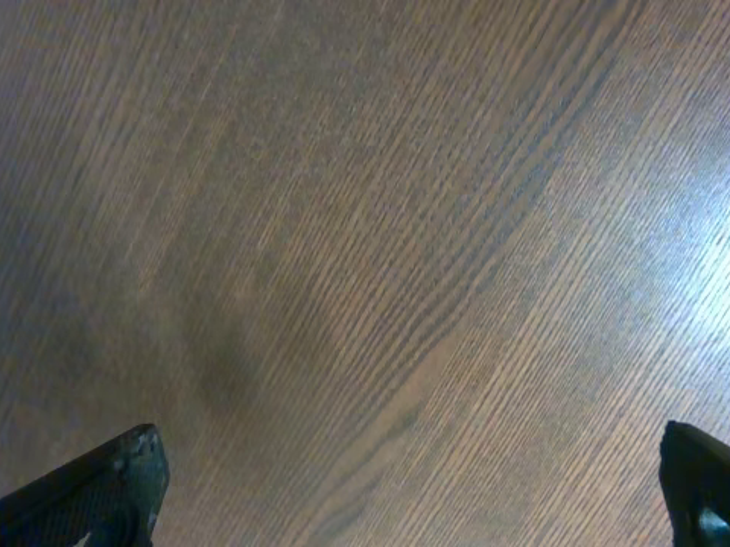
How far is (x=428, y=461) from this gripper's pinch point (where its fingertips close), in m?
0.130

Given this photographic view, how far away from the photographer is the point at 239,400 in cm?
22.6

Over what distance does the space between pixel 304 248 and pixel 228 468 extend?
0.353ft

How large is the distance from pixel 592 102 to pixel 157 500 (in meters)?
0.194

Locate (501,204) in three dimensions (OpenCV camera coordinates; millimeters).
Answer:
(56, -28, 198)

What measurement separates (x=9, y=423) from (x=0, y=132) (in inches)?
5.35

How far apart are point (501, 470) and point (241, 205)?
0.525 ft

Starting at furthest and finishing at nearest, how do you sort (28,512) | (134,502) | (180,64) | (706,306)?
(180,64) → (706,306) → (134,502) → (28,512)

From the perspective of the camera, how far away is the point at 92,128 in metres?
0.226

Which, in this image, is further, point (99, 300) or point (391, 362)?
point (99, 300)

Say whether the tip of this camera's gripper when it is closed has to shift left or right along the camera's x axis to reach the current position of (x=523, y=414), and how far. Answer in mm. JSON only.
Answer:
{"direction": "right", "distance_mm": 61}

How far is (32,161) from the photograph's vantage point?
0.232 meters

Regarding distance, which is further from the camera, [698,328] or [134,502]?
[698,328]

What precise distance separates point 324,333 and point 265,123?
9.3 centimetres

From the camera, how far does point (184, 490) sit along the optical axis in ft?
0.770

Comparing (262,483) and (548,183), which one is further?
(262,483)

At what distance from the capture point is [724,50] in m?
0.178

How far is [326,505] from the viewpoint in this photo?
224 mm

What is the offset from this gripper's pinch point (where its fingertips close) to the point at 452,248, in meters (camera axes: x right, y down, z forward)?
(0.030, -0.045, 0.109)

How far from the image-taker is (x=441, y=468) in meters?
0.213

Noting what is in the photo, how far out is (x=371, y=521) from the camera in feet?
0.724

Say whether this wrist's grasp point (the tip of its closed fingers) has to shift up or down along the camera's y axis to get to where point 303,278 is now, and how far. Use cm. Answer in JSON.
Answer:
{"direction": "up", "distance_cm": 3.2}

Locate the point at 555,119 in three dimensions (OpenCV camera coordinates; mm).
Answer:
(76, -62, 191)

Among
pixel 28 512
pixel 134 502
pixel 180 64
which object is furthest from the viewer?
pixel 180 64

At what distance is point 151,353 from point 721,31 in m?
0.272

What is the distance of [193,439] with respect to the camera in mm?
231

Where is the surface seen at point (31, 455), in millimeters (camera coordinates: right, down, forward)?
(-159, 87, 247)
